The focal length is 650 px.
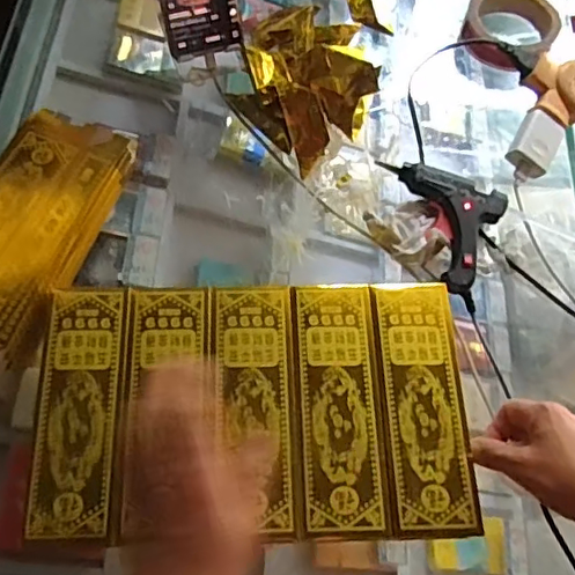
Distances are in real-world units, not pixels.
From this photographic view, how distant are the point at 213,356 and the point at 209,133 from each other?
331 mm

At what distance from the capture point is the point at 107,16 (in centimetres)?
74.2

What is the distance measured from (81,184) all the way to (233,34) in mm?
216

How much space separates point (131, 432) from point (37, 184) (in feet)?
0.80

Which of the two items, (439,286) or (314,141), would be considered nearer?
(439,286)

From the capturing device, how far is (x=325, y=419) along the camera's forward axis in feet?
1.61

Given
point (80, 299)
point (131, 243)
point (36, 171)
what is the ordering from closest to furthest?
point (80, 299) < point (36, 171) < point (131, 243)

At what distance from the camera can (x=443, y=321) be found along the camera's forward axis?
1.747 feet

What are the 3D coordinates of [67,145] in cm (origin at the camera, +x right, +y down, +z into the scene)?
(-20.2, -13.1, 58.9)

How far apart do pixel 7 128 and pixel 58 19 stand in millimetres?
169

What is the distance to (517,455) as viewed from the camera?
44.9cm

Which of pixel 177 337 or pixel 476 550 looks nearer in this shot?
pixel 177 337

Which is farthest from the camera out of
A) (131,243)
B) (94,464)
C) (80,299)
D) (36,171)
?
(131,243)

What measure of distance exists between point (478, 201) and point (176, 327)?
0.29 metres

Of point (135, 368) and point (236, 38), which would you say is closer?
point (135, 368)

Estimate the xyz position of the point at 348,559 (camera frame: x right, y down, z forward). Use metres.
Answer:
(0.057, 0.253, 0.610)

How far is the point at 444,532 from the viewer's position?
468 mm

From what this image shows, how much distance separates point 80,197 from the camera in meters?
0.57

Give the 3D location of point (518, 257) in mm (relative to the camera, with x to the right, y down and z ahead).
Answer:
(210, -27, 592)

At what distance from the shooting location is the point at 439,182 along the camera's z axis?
59.1 cm

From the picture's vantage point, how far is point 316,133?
0.61 meters

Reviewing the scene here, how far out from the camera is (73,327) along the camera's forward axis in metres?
0.51

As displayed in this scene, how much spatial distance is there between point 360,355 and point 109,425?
198mm
